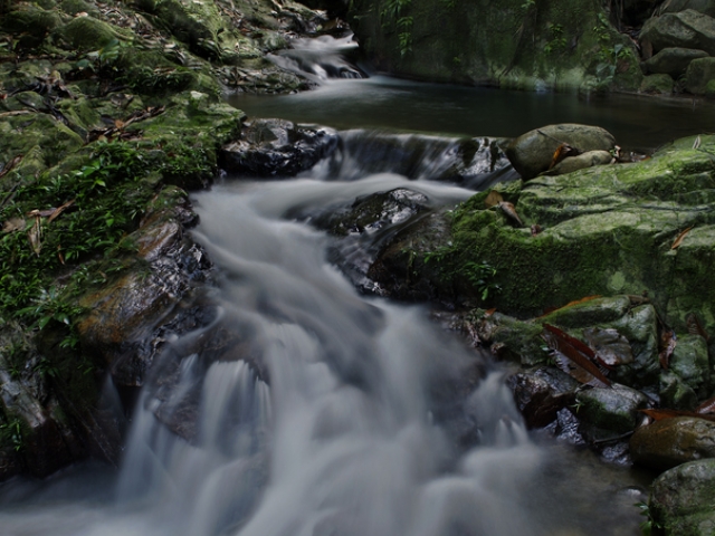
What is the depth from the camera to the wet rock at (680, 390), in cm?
349.6
